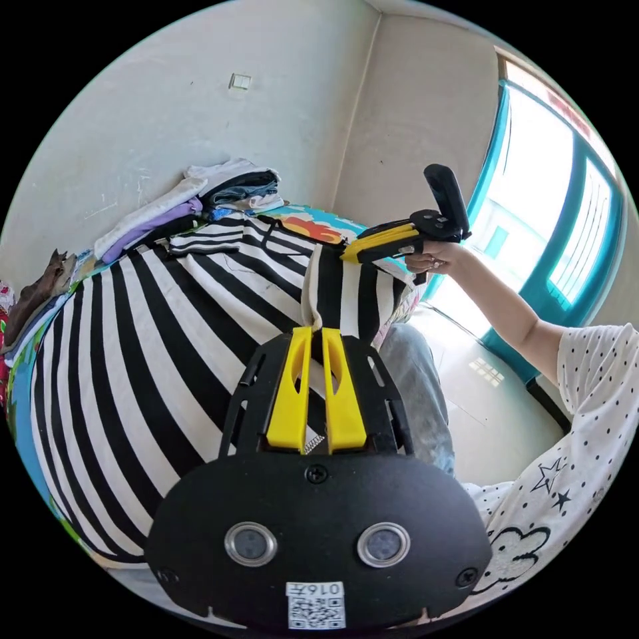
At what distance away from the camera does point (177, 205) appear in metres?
0.60

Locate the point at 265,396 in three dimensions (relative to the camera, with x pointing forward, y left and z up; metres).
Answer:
(0.075, 0.024, -0.030)

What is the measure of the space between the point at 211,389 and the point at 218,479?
0.26 m

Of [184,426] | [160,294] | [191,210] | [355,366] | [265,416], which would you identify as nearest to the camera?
[265,416]

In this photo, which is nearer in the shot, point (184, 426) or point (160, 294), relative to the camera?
point (184, 426)

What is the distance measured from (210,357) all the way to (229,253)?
0.39 m

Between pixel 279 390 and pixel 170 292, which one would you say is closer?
pixel 279 390

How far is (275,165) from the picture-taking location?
1.09 metres

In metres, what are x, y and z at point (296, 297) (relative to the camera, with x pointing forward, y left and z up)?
(0.433, 0.059, 0.070)

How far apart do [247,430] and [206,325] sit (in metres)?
0.34

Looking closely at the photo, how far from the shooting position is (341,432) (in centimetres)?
6.3

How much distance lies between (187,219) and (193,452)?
938mm

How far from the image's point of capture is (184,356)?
0.28 meters

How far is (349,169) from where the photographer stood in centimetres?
163.8

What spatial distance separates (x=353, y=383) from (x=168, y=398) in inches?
12.08

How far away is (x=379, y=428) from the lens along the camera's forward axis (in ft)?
0.21

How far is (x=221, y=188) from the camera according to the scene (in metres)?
0.68

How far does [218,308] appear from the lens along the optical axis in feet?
1.20

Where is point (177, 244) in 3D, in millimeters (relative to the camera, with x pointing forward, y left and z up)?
(534, 537, 307)

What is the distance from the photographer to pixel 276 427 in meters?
0.07

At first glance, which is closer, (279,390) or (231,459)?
(231,459)

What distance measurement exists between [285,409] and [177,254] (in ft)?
2.28

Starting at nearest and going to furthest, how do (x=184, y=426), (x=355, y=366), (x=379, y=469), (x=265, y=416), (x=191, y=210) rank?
(x=379, y=469), (x=265, y=416), (x=355, y=366), (x=184, y=426), (x=191, y=210)
